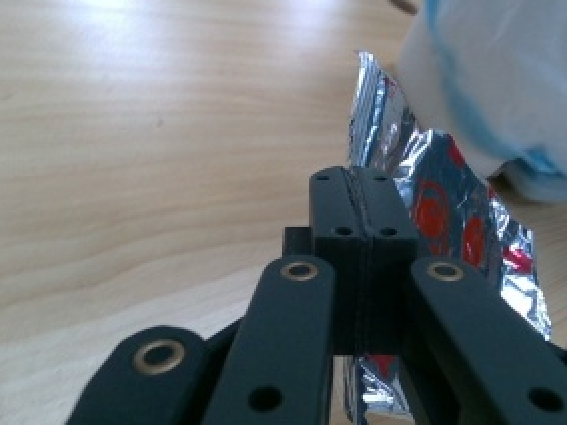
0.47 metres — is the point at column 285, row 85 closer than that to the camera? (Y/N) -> Y.
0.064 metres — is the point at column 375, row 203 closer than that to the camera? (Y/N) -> N.
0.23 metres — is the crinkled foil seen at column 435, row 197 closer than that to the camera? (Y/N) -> Y.
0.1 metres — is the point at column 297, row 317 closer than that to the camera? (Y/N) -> Y.
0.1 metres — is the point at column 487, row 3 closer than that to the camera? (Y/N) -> N.
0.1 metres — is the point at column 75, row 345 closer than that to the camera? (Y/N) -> N.
